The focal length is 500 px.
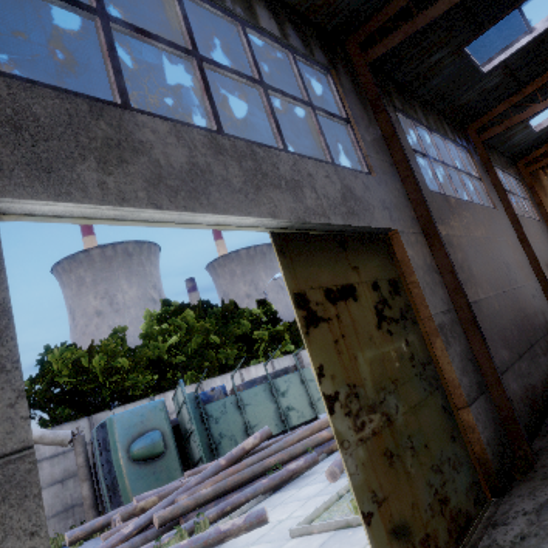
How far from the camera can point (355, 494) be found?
482 cm

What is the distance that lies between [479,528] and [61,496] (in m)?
17.2

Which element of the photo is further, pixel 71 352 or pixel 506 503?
pixel 71 352

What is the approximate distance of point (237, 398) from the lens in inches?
829

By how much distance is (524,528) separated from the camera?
561 centimetres

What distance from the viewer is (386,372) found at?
19.8 feet

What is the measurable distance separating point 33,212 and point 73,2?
6.68 ft

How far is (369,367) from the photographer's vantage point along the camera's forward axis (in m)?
5.79

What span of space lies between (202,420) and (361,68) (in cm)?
1551

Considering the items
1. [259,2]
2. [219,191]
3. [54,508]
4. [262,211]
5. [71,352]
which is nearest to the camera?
[219,191]

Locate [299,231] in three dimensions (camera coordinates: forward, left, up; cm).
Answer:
(570, -32, 51)

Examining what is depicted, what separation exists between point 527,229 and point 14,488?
675 inches

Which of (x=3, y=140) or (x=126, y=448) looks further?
(x=126, y=448)

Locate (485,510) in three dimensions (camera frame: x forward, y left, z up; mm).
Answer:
(6502, -2754, -2997)

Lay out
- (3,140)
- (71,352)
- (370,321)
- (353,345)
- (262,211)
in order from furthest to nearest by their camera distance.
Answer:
(71,352) > (370,321) > (353,345) > (262,211) > (3,140)

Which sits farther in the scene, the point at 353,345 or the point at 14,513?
the point at 353,345

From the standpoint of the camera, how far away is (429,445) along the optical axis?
20.2ft

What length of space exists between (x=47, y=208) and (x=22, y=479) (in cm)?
158

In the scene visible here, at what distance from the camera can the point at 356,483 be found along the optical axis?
4892mm

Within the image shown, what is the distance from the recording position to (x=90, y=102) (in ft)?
12.6

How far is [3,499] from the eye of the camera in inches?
104

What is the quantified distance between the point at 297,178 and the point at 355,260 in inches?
57.1

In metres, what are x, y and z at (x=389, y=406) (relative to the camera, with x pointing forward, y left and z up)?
(5.80, -1.36, -1.49)
